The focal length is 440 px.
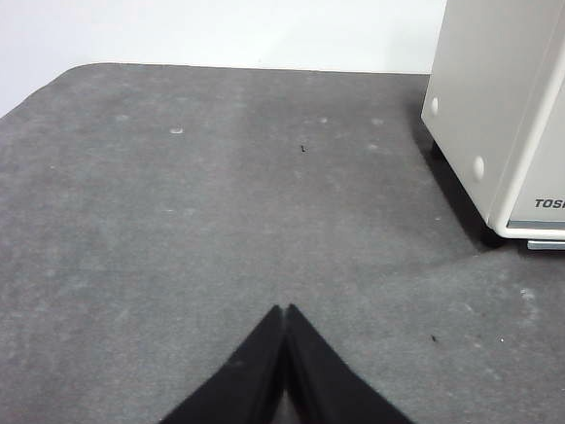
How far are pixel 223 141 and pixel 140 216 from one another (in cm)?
15.4

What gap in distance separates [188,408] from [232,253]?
0.818ft

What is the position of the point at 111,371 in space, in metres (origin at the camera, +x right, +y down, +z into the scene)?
(-0.092, 0.086, 0.240)

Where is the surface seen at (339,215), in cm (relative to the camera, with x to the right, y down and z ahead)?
(4.8, 0.3, 36.9)

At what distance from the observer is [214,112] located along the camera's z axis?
0.55 m

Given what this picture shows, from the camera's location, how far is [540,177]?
0.28m

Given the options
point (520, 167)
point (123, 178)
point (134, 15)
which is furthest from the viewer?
point (134, 15)

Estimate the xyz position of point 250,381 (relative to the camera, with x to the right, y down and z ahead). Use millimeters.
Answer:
(-6, 32, 82)

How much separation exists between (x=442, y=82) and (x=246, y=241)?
0.784 feet

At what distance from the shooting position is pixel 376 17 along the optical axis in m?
0.65

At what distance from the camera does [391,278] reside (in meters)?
0.31

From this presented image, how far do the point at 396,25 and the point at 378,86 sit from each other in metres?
0.10

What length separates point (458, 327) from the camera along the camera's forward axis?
273 millimetres

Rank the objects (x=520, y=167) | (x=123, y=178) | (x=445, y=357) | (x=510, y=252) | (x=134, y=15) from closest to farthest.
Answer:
1. (x=445, y=357)
2. (x=520, y=167)
3. (x=510, y=252)
4. (x=123, y=178)
5. (x=134, y=15)

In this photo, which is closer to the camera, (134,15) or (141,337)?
(141,337)

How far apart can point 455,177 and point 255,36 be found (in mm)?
395

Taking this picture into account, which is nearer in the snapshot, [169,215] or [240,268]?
[240,268]

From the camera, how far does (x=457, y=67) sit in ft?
1.23

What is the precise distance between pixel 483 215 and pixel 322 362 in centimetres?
26.9

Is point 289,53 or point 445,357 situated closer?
point 445,357

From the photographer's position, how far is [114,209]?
0.36 metres

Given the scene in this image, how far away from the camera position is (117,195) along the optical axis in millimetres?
382

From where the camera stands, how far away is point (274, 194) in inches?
15.42
